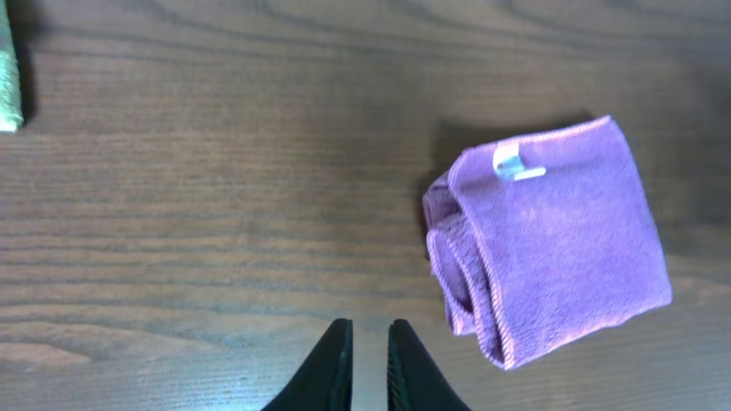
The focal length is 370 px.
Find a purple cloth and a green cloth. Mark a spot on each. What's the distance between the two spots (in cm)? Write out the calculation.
Purple cloth: pixel (549, 270), depth ≈ 21.3 cm
Green cloth: pixel (11, 115), depth ≈ 22.4 cm
Gap across the image ≈ 33.5 cm
Depth gap = 22.4 − 21.3 = 1.1 cm
Distance = √(gap across the image² + depth gap²) = √(33.5² + 1.1²) = 33.5 cm
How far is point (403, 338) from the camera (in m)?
0.08
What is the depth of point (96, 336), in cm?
21.7
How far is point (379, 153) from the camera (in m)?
0.26
